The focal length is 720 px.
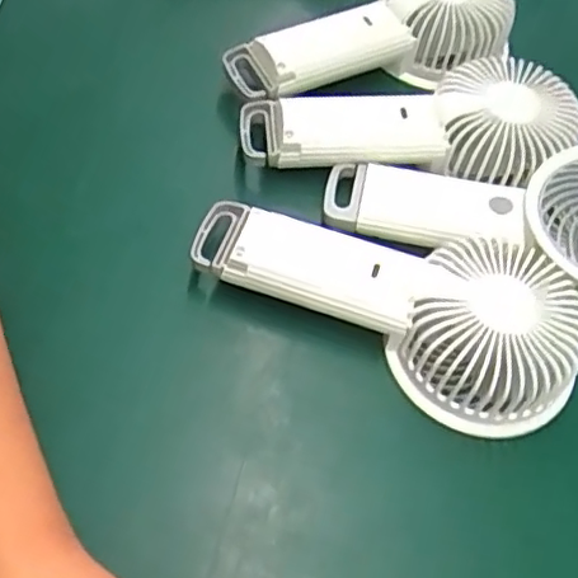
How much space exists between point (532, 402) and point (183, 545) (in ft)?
0.517

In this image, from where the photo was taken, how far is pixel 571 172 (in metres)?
0.362

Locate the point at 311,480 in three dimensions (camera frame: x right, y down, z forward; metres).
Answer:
(0.010, 0.080, 0.305)

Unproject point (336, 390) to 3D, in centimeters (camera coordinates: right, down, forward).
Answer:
(2.1, 4.6, 32.9)

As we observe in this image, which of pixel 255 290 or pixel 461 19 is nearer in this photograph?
pixel 255 290

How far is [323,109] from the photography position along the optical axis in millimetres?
383

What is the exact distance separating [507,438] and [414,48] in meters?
0.231

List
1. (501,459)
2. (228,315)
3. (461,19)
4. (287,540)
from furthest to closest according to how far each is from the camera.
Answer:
1. (461,19)
2. (228,315)
3. (501,459)
4. (287,540)

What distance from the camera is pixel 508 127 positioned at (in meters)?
0.370

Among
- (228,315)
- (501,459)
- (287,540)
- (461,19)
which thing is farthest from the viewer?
(461,19)

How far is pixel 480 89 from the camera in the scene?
0.385 meters

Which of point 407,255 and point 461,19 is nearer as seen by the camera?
point 407,255

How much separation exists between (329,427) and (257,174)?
0.142 m

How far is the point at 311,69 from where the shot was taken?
438mm

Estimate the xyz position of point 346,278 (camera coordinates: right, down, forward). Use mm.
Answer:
(26, -5, 324)

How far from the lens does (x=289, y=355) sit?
34.1 cm

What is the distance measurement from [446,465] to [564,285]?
96 mm

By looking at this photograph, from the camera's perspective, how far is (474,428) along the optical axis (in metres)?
0.327

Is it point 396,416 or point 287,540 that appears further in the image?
point 396,416

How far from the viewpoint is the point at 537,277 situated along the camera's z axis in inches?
12.89

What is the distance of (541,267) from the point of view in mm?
331

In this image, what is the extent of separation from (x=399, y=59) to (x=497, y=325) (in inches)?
7.65

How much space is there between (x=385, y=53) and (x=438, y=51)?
0.035m
